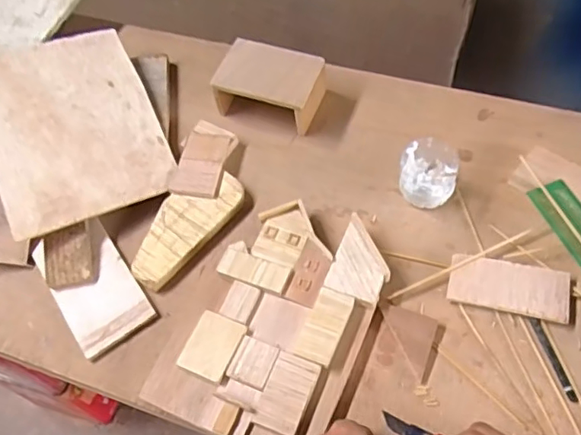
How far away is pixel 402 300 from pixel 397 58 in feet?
1.784

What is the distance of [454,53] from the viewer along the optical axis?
962mm

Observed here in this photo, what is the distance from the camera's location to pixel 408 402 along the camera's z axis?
569mm

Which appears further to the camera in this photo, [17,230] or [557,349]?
[17,230]

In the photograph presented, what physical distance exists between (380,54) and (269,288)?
58.2 centimetres

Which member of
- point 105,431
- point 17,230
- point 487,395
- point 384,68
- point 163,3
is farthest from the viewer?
point 105,431

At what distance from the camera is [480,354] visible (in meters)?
0.586

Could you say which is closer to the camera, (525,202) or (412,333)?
(412,333)

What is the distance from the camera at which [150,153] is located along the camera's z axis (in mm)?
725

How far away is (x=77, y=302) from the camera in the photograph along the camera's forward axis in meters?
0.651

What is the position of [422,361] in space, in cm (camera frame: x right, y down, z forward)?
(13.9, 15.2, 58.6)

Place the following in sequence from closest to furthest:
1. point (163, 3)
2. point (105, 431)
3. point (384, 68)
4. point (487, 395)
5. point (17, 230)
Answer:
1. point (487, 395)
2. point (17, 230)
3. point (384, 68)
4. point (163, 3)
5. point (105, 431)

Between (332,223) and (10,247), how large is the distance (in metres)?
0.391

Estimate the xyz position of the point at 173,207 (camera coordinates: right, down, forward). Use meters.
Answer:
(-0.144, -0.013, 0.695)

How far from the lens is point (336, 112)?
770mm

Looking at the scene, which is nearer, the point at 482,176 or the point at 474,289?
the point at 474,289

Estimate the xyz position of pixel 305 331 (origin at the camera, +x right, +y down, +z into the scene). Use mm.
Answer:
(16, 120, 590)

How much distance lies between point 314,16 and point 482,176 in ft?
1.619

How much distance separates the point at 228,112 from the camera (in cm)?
78.2

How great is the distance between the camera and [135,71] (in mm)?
777

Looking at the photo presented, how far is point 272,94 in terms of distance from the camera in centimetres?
72.0

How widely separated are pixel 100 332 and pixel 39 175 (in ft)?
0.688

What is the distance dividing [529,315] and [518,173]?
0.177m
